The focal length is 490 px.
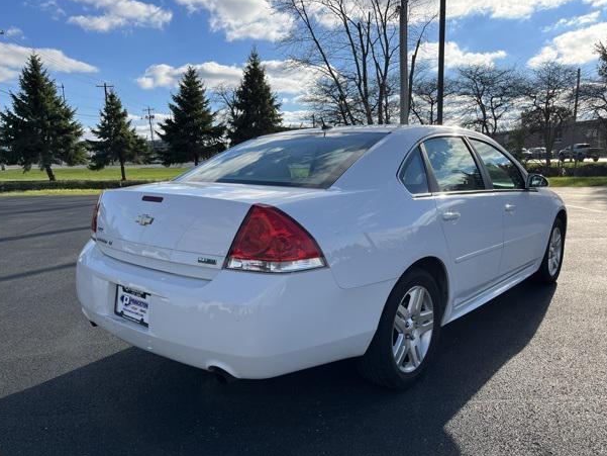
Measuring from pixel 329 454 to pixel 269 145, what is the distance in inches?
85.4

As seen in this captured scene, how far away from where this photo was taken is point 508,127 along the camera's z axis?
40.4m

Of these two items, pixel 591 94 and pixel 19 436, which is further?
pixel 591 94

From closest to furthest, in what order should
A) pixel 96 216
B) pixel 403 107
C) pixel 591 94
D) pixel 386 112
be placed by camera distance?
pixel 96 216, pixel 403 107, pixel 386 112, pixel 591 94

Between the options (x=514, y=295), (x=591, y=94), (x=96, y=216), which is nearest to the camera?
(x=96, y=216)

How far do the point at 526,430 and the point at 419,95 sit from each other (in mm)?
37570

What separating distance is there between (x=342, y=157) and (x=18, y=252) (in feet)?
21.2

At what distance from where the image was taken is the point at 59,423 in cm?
262

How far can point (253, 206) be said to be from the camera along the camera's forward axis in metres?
2.35

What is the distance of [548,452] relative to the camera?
7.61 ft

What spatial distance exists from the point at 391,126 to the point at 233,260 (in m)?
1.81

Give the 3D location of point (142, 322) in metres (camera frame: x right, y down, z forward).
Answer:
(-0.84, 0.49, 2.54)

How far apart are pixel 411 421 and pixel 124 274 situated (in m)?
1.73

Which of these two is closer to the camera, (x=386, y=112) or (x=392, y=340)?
(x=392, y=340)

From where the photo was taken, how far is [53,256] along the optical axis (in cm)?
716

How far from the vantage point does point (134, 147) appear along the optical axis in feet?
137

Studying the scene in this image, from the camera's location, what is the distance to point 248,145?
3827mm

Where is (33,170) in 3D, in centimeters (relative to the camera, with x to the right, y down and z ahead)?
(-3335, -712, 6035)

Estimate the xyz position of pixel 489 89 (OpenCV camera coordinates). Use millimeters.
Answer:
(14436, -10749, 38300)

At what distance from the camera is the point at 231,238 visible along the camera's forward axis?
2321 millimetres

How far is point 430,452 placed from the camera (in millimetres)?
2338

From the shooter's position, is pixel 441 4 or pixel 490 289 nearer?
pixel 490 289

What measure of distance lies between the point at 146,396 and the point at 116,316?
0.57 meters
